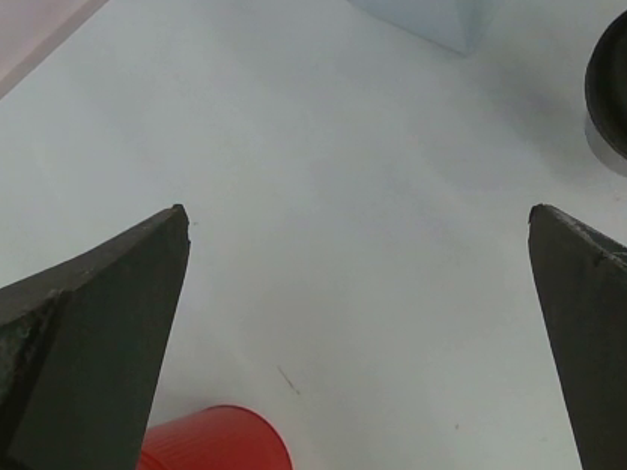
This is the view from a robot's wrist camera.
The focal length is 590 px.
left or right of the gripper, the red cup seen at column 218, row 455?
Left.
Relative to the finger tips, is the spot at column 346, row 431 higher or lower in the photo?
Lower.
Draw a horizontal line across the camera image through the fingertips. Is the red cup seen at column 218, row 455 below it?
Yes.
